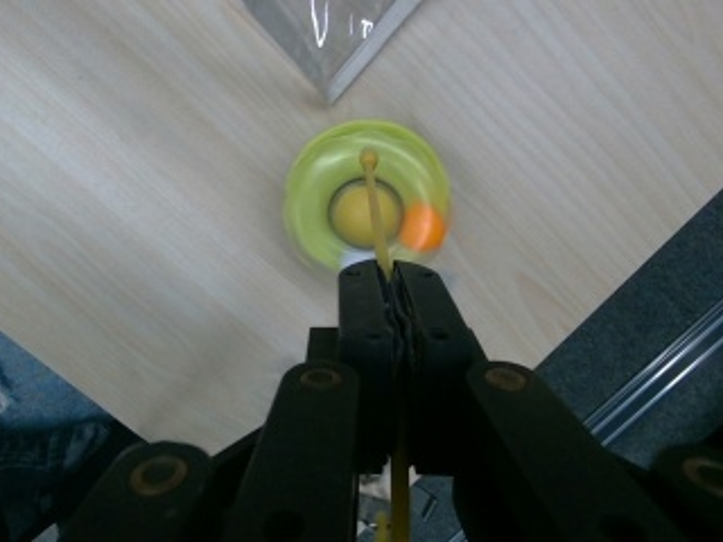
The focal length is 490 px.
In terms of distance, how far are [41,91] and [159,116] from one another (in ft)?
0.219

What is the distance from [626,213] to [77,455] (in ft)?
1.380

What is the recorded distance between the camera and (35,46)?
26.8 cm

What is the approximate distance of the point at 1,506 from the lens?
0.319 meters

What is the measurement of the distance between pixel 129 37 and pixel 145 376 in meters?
0.207

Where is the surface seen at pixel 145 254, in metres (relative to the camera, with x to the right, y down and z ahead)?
(-0.134, -0.011, 0.299)

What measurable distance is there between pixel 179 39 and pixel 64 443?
291 mm

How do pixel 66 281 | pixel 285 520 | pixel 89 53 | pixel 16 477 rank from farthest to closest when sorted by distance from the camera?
pixel 16 477 → pixel 66 281 → pixel 89 53 → pixel 285 520

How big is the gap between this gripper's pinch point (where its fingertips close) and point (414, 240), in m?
0.170

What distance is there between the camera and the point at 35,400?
1.100ft

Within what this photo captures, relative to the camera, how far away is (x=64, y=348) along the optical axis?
30.7 centimetres

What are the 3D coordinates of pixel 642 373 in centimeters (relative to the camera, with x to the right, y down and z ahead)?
(61.6, 22.5, 109.5)

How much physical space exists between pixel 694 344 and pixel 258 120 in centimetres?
114.4

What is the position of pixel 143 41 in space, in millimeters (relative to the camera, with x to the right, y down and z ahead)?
(-124, -131, 273)

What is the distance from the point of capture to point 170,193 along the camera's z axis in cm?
29.3

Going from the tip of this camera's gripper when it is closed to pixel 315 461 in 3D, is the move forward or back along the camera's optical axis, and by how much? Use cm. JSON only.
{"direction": "back", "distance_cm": 5.8}

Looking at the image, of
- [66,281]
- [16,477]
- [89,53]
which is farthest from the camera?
[16,477]

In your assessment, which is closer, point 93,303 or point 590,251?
point 93,303

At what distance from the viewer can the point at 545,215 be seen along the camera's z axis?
1.049 feet

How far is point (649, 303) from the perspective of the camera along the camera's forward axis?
105.9 cm

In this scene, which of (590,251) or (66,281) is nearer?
(66,281)

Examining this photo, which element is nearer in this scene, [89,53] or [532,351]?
[89,53]

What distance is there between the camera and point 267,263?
0.308 meters

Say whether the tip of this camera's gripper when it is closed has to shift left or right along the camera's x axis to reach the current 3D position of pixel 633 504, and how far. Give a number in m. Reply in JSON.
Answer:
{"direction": "right", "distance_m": 0.022}

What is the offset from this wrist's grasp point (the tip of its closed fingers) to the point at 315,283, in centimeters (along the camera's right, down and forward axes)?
(-3.4, 0.2, 20.1)

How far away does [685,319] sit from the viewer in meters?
1.072

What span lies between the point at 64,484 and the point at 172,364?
0.134m
